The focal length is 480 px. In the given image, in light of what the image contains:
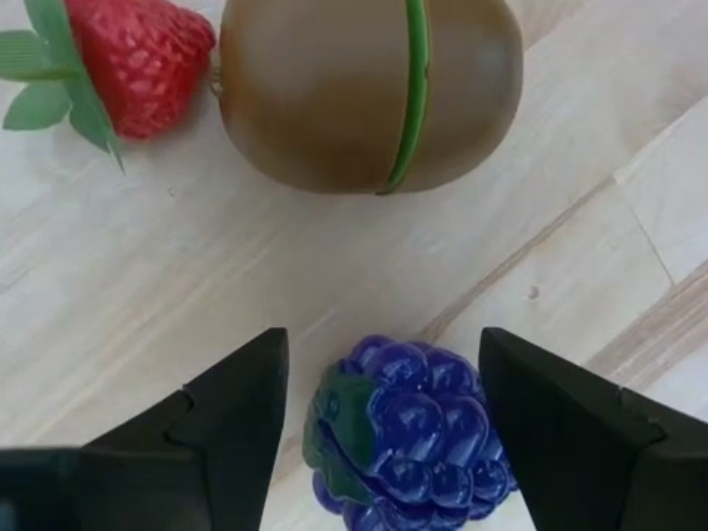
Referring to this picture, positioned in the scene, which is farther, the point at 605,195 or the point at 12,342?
the point at 605,195

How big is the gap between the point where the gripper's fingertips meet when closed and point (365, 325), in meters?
0.030

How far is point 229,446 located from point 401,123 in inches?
2.47

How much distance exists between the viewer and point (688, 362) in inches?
6.53

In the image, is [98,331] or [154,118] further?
[98,331]

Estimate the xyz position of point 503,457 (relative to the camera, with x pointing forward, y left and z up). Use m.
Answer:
(0.110, -0.034, -0.044)

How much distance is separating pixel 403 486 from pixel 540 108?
4.30 inches

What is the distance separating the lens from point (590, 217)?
0.487 ft

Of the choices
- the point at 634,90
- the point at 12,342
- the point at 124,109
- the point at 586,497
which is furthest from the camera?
the point at 634,90

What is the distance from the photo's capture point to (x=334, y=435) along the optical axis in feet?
0.348

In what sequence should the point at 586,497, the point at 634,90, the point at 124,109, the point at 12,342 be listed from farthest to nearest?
the point at 634,90
the point at 12,342
the point at 124,109
the point at 586,497

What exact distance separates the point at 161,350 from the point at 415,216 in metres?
0.080

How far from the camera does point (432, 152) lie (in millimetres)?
96

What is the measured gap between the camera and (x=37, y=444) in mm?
126

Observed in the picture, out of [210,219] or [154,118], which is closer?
[154,118]

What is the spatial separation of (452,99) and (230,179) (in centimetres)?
6.2

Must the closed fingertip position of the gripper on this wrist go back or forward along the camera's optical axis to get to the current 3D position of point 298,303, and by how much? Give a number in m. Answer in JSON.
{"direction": "forward", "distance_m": 0.025}

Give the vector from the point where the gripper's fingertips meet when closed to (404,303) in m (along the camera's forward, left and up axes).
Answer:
(0.031, -0.007, 0.009)

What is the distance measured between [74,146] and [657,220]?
0.171 meters

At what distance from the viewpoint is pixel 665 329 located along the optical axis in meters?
0.162

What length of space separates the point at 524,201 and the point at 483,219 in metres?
0.014

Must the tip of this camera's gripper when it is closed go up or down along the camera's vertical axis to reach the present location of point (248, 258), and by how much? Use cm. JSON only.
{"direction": "up", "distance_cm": 2.2}

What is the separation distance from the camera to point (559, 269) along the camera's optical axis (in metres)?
0.149

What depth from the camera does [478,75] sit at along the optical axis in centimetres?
9.2

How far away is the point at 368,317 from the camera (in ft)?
0.457

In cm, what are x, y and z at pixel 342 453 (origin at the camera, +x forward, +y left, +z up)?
(10.3, 0.2, -4.1)

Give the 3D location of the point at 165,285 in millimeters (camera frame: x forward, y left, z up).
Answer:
(126, 50, -5)
